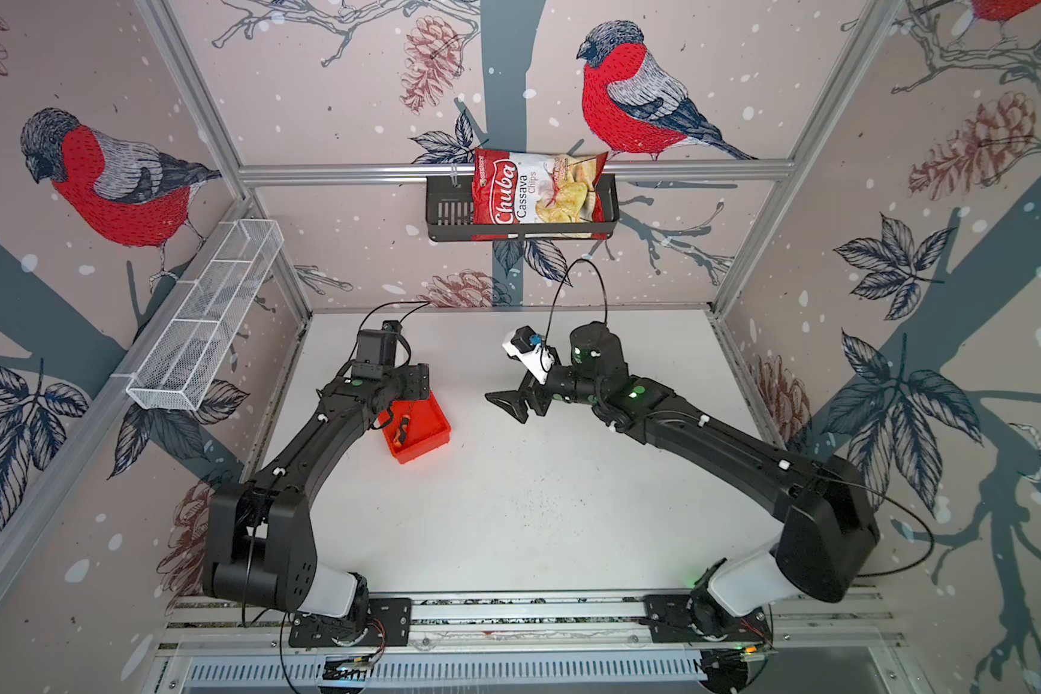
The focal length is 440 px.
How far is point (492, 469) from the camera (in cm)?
93.8
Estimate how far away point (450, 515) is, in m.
0.88
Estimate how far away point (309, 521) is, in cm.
45.6
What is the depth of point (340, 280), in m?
1.20
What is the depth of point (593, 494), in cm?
89.4
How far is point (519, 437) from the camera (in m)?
0.97
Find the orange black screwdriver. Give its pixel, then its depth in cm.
(400, 438), 95.4 cm
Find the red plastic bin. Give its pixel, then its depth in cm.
(425, 434), 94.5 cm
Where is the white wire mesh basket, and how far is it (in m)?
(215, 304), 0.815 m
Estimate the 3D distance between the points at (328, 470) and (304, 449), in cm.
4.1
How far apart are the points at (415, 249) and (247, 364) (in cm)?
48.3
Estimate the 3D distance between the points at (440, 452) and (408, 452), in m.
0.08
